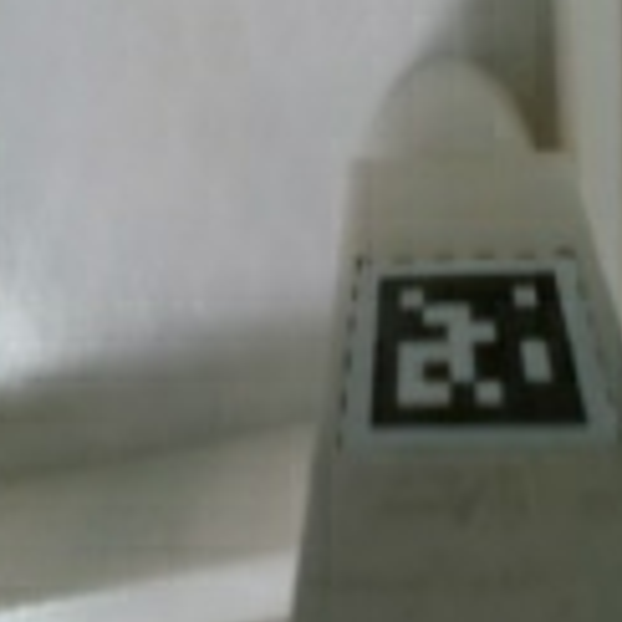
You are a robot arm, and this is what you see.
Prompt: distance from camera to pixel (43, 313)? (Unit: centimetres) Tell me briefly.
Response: Pixel (43, 313) appears at a camera distance of 14.7 cm.

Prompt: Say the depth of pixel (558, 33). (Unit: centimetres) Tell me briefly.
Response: Pixel (558, 33) sits 11.9 cm from the camera.

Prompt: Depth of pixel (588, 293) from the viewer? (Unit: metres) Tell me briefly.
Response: The camera is separated from pixel (588, 293) by 0.085 m.

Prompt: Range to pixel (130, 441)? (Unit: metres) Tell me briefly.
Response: Measured from the camera, pixel (130, 441) is 0.150 m away.

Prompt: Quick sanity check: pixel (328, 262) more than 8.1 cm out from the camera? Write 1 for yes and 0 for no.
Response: 1

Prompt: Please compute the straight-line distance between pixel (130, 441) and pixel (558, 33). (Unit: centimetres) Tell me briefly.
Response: The Euclidean distance from pixel (130, 441) to pixel (558, 33) measures 8.5 cm.

